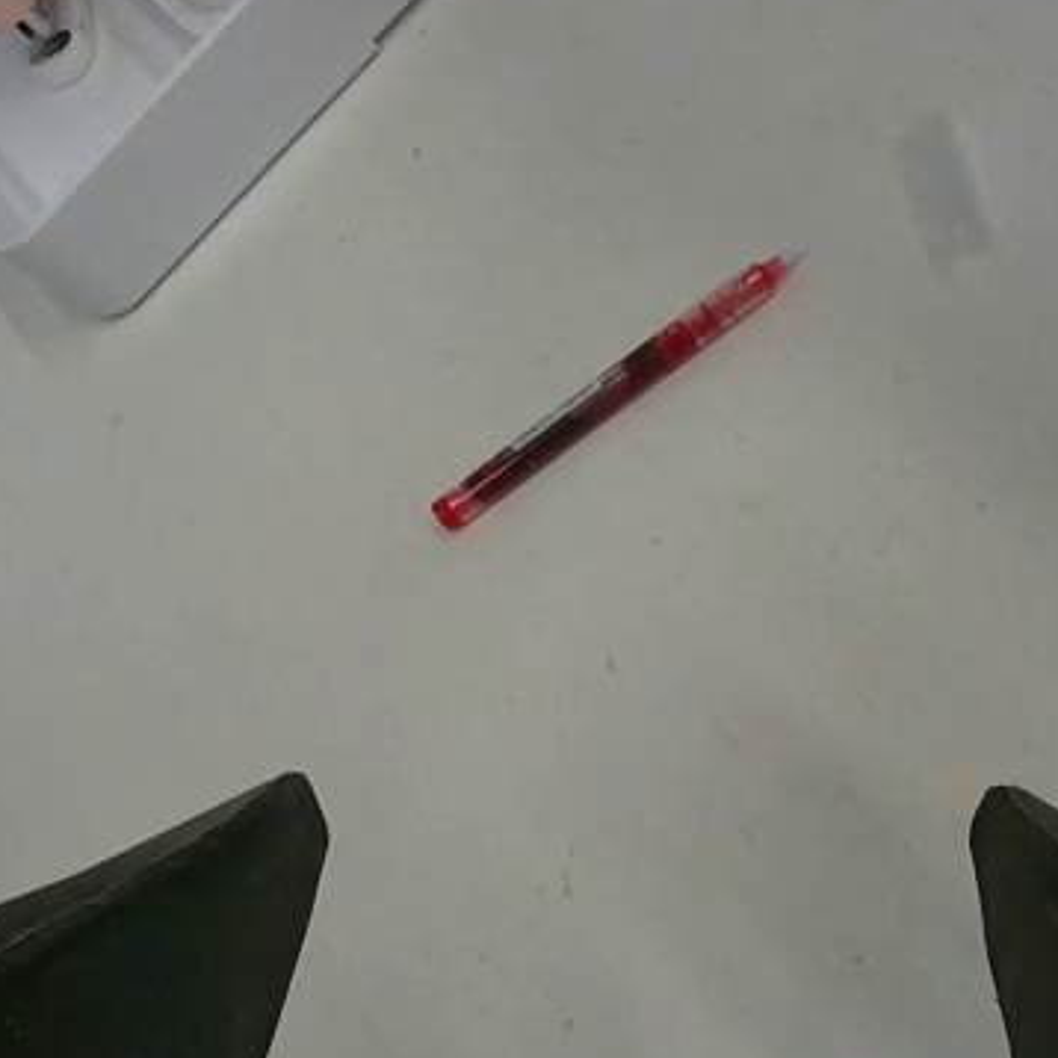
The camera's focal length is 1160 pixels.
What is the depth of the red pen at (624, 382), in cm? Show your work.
Actual span ≈ 12.2 cm
Opposite edges: (438, 521), (799, 253)
Span in the image = √((799 − 438)² + (521 − 253)²) = 450 px
Distance from the camera = focal length × actual span / span in the image = 1160 × 12.2 / 450 = 31.4 cm
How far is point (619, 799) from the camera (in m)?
0.29
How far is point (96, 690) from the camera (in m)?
0.35
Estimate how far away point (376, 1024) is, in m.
0.29
